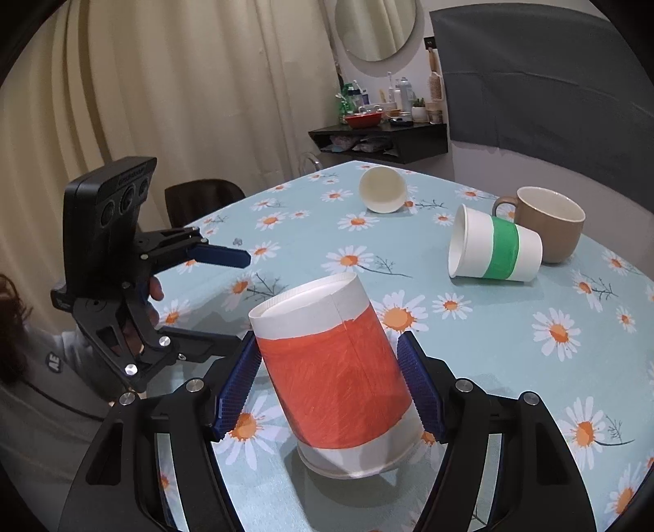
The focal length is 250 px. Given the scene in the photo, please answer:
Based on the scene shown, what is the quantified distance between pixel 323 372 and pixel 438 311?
15.4 centimetres

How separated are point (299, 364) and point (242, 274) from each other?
24.4cm

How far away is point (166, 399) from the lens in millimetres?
66

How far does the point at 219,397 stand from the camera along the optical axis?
0.232ft

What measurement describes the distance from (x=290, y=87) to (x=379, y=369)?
1.391 metres

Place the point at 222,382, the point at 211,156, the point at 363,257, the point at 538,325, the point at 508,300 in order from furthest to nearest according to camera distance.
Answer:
the point at 211,156 → the point at 363,257 → the point at 508,300 → the point at 538,325 → the point at 222,382

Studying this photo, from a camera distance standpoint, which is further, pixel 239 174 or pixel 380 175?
pixel 239 174

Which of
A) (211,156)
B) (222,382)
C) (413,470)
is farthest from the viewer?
(211,156)

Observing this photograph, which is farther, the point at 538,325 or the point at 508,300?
the point at 508,300

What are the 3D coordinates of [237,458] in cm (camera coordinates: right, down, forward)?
(-6.1, 12.9, 13.2)

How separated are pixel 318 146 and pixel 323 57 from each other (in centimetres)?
55.5

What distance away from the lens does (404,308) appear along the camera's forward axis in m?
0.218

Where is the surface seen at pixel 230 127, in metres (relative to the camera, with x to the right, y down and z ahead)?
(-0.468, -0.710, 1.028)

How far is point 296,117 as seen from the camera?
1.144m

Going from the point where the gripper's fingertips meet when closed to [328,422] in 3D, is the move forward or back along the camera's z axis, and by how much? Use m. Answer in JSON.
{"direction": "back", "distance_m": 0.039}

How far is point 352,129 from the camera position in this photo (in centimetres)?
98.3

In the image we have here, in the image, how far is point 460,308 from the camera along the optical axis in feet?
0.666

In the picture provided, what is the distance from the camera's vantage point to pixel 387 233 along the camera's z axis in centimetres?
32.7

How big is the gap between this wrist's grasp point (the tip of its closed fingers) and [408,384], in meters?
0.049

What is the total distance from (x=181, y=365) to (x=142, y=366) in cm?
11.7

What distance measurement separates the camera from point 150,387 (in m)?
0.185

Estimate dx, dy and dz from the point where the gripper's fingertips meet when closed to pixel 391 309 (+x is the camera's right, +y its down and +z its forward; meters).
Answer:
(0.059, -0.003, 0.092)

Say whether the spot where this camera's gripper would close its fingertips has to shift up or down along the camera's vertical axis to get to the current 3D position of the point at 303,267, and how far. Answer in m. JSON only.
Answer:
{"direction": "up", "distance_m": 0.042}

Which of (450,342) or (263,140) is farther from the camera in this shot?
(263,140)

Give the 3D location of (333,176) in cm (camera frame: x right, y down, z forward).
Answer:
(1.9, -23.2, 58.3)

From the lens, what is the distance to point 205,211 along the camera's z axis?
73.9cm

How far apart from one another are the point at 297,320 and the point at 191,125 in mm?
1268
